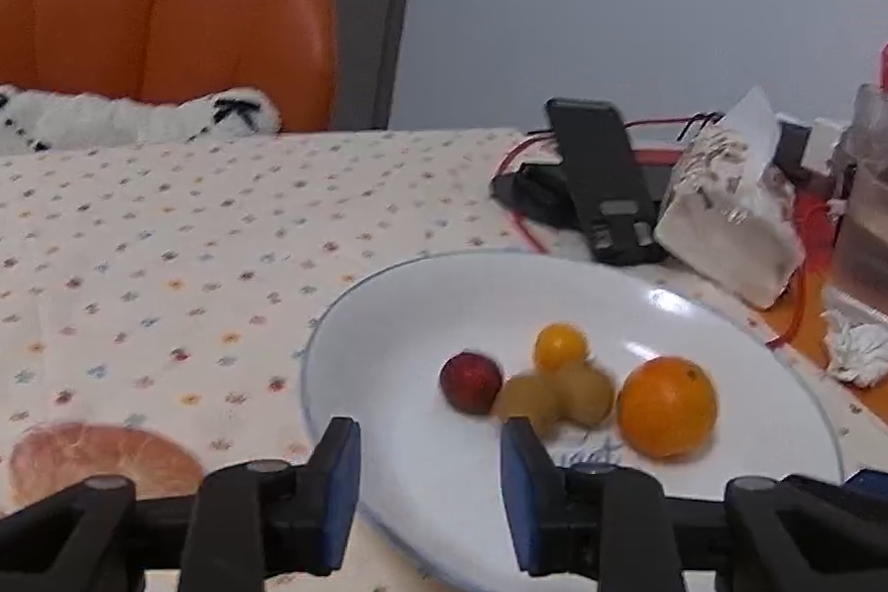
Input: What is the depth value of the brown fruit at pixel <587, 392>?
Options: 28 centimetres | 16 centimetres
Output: 28 centimetres
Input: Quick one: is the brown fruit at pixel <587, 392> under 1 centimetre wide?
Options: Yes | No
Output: No
